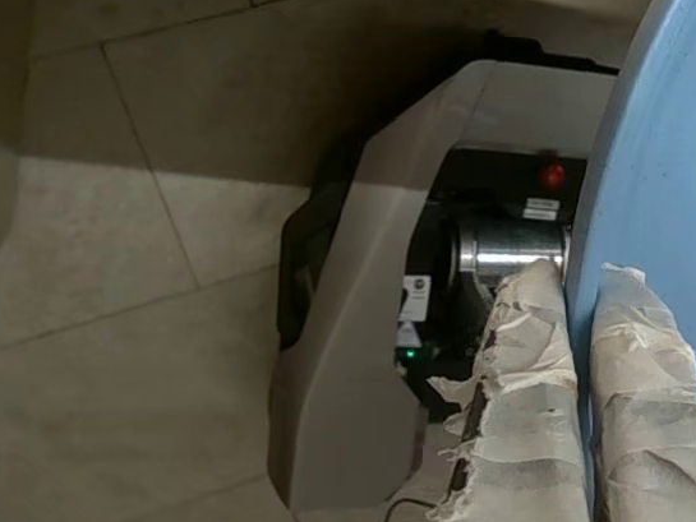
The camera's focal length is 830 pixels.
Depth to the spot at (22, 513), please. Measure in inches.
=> 49in
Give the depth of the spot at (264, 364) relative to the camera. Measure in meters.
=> 1.22m
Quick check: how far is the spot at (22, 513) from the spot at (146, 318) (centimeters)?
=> 36cm
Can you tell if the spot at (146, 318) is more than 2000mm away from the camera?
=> No
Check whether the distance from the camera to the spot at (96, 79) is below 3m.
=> Yes
